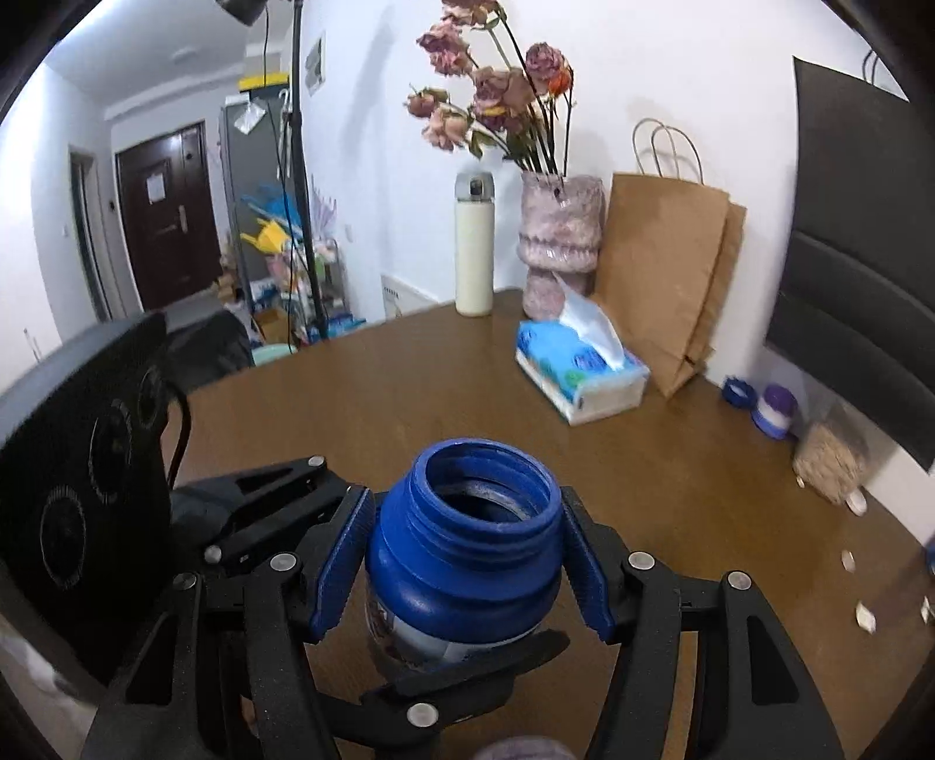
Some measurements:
**Question:** Determine whether the white thermos at (474, 251) is narrower than 4 centimetres.
**Answer:** No.

**Question:** Need to know the nearer one: the cup at (467, 550) or the pink vase at (561, 233).
**Answer:** The cup.

**Question:** What depth would a depth sensor at the camera report for the tissue box at (584, 375)? Roughly is fine. Spell it out.
**Answer:** Thirty-four centimetres.

